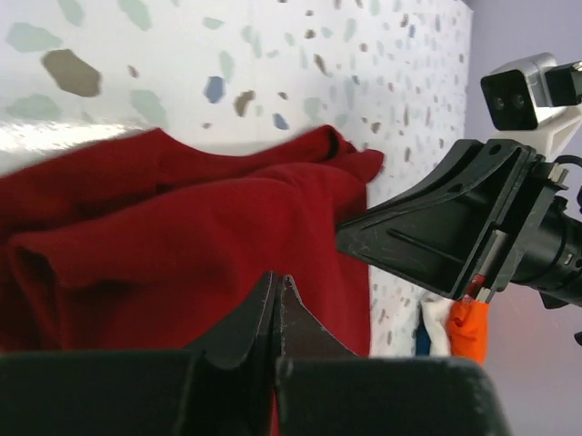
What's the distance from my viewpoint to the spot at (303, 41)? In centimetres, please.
Around 24.6 centimetres.
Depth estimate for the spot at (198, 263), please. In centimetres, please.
It's about 15.8 centimetres away.
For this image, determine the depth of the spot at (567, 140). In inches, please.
It's 8.3 inches away.
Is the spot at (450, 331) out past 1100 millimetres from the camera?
No.
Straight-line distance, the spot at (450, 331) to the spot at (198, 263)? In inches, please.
About 18.2 inches.
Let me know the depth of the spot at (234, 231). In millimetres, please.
Roughly 165 millimetres from the viewpoint.
